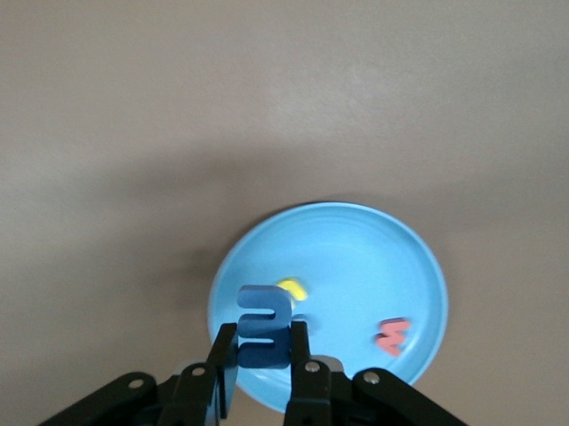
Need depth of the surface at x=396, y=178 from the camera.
287 millimetres
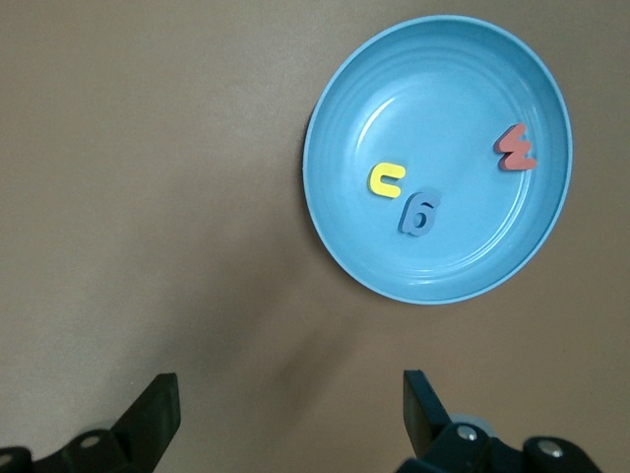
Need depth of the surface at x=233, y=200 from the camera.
273 millimetres
